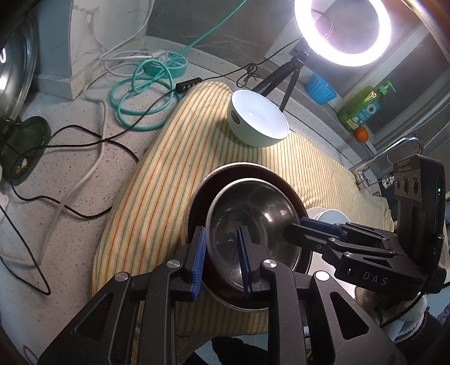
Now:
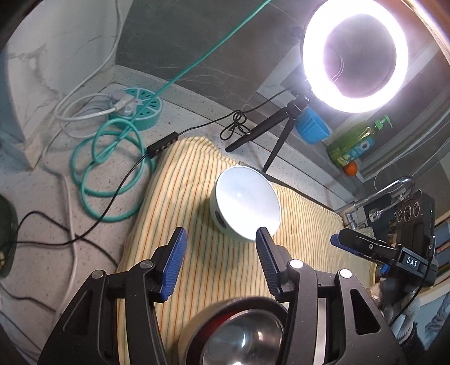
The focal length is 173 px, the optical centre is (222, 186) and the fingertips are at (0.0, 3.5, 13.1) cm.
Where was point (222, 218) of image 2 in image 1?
[237, 115]
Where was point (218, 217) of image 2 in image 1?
[233, 115]
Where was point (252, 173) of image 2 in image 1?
[262, 99]
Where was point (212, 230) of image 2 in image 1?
[228, 139]
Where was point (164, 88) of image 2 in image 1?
[188, 50]
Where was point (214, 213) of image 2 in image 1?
[230, 115]
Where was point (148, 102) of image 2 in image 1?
[176, 59]
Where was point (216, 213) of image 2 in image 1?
[232, 112]
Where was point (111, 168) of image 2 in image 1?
[144, 99]
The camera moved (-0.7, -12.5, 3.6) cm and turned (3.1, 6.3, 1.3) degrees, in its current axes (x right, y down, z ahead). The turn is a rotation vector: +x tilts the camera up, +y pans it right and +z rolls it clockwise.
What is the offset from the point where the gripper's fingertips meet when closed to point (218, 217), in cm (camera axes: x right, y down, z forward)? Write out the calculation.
Same point in image 1: (233, 115)
Lens distortion: small
Corrected for the turn = (233, 115) rotated by (-3.1, -6.3, -1.3) degrees = (212, 126)
Shift in y = 126 − 217 = -91 px
Pixels from centre = 126 − 186 = -60 px
Depth = (focal length × move down − pixels from centre × move ahead) / shift = (173 × (-12.5) − (-60) × 3.6) / (-91) = (-2162.5 − (-216)) / (-91) = -1946.5 / (-91) = 21.4 cm
Right of the camera = (x − centre x) × depth / focal length = (218 − 222) × 21.4 / 173 = -0.5 cm
Down from the camera = (y − centre y) × depth / focal length = (217 − 186) × 21.4 / 173 = 3.8 cm
From the fingertips = (right, down, depth) − fingertips = (-0.5, 3.8, 21.4) − (0.0, 3.5, 13.1) = (-0.5, 0.3, 8.3) cm
Between the fingers? no
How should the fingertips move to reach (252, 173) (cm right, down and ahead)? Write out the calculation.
Same point in image 1: (262, 99)
Lens distortion: too large to triangulate
Depth by eye ≈ 25.9 cm
Right of the camera ≈ 4.7 cm
Down from the camera ≈ -2.0 cm
From the fingertips = (right, down, depth) − fingertips = (4.7, -2.0, 25.9) − (0.0, 3.5, 13.1) = (4.7, -5.5, 12.8) cm
Between the fingers? no
